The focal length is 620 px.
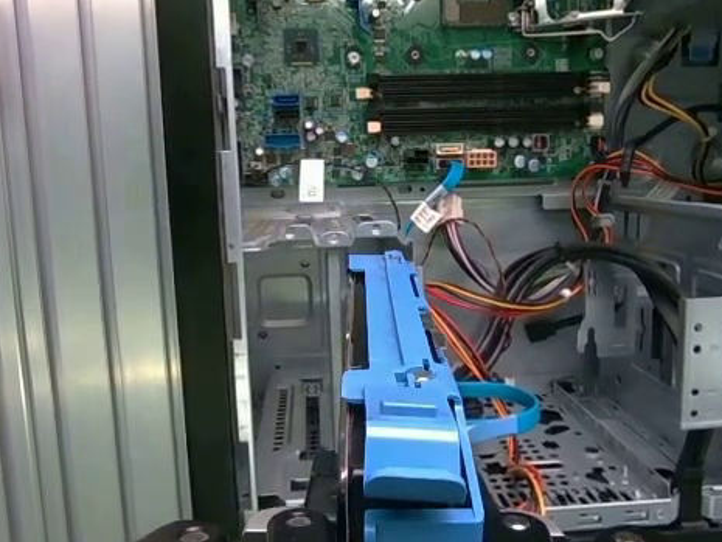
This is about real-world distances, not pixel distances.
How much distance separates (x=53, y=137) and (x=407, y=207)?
9.21 inches

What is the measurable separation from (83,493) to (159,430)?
0.236 feet

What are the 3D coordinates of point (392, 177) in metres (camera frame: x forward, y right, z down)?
(0.391, 0.020, -0.060)

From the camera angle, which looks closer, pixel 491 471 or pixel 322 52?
pixel 491 471

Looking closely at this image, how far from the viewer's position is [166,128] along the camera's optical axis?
0.226 m

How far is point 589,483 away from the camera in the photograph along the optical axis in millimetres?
314

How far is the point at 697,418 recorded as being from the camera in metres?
0.278

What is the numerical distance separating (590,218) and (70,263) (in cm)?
34.2

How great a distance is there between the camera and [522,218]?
0.415m

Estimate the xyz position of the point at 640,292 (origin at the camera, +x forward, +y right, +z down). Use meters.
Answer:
(0.375, 0.169, 0.013)

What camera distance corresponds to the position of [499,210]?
412 millimetres

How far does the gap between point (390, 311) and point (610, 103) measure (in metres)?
0.289

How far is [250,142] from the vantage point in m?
0.379

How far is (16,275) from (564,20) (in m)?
0.388

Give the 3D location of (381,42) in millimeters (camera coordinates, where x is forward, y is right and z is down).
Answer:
(376, 13, -142)

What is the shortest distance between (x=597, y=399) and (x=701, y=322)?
0.163 metres

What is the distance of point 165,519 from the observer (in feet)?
1.451

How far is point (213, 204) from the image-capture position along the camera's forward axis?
0.233 metres

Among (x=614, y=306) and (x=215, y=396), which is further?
(x=614, y=306)

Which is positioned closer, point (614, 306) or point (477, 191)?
point (614, 306)

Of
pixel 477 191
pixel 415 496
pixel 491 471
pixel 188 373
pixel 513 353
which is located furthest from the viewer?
pixel 513 353

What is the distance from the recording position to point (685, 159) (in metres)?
0.412

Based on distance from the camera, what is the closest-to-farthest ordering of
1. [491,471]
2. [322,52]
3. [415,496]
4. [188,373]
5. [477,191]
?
[415,496] < [188,373] < [491,471] < [322,52] < [477,191]
